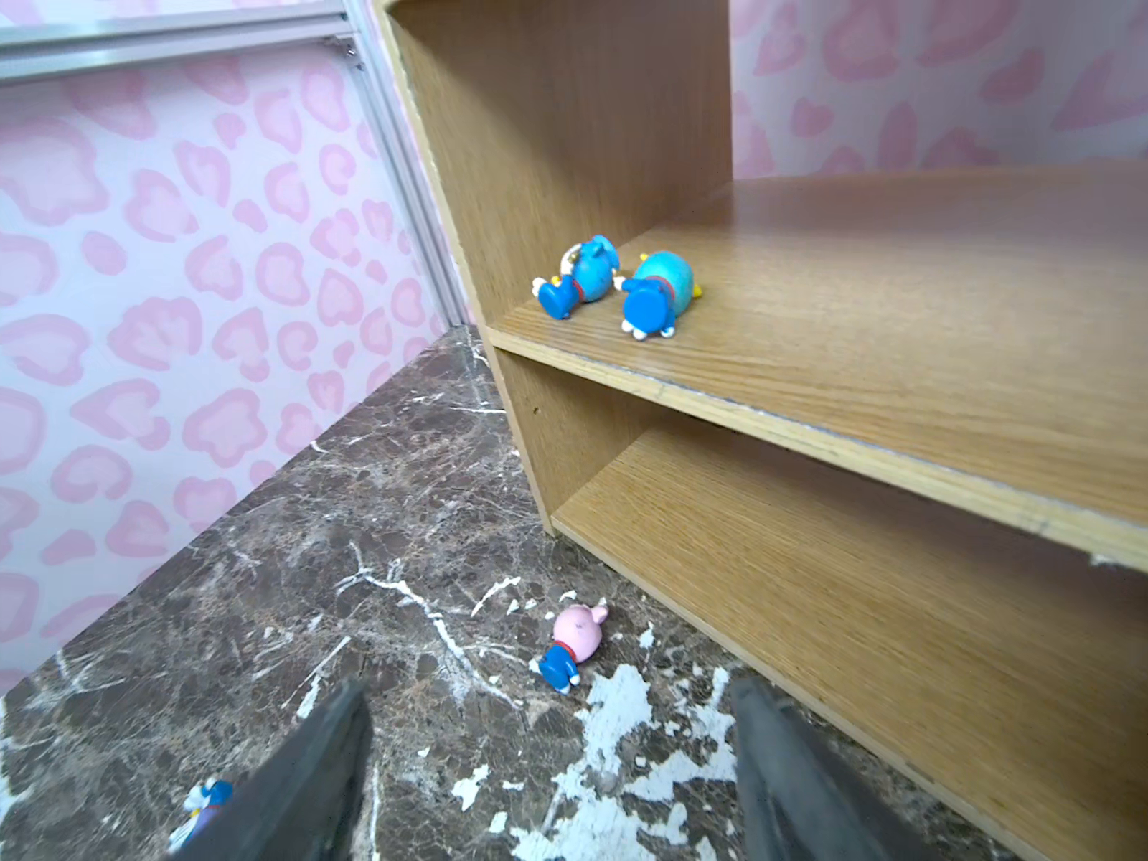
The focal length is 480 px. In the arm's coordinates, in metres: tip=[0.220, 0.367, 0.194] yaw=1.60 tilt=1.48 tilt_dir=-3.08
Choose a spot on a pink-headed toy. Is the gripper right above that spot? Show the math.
Pink-headed toy: at (572, 640)
Spot straight below the gripper: below the picture
Gap right in the picture ≈ -0.028 m
Gap up in the picture ≈ 0.126 m
Picture right, in the arm's axes = (cos(yaw), sin(yaw)) = (cos(1.60), sin(1.60)) = (-0.029, 1.000)
Picture up, in the arm's axes = (-sin(yaw), cos(yaw)) = (-1.000, -0.029)
Move = gap right × picture right + gap up × picture up = -0.028 × (-0.029, 1.000) + 0.126 × (-1.000, -0.029) = (-0.125, -0.032) m
Target = tip + move = (0.220, 0.367) + (-0.125, -0.032) = (0.095, 0.335) m
Length of the move = √((-0.125)² + (-0.032)²) = 0.129 m
Lined up (within 0.02 m)? 0.129 ≥ 0.02, so no
